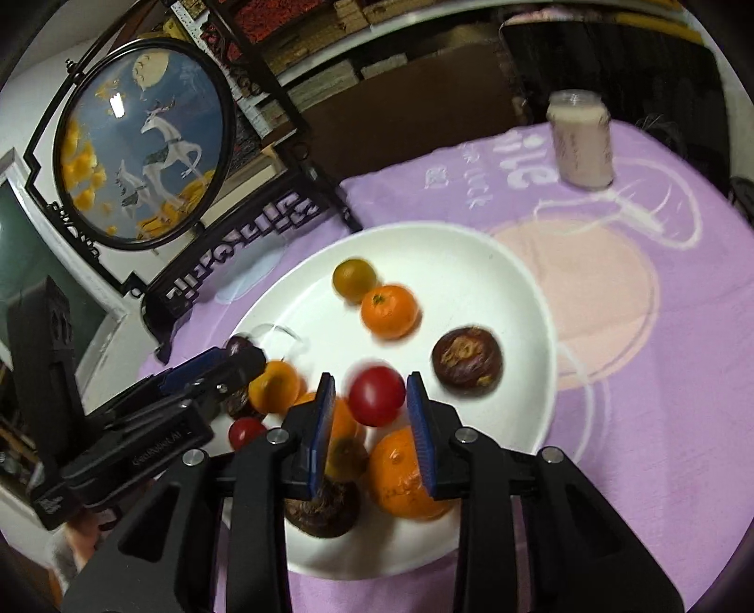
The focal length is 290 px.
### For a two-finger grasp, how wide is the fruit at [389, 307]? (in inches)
1.4 inches, roughly.

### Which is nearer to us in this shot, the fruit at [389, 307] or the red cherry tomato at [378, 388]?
The red cherry tomato sits closer.

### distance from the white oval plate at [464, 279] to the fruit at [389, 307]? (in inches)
The distance is about 2.3 inches.

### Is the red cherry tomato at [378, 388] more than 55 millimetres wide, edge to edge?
No.

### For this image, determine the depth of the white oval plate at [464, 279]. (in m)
The white oval plate at [464, 279] sits about 0.194 metres away.

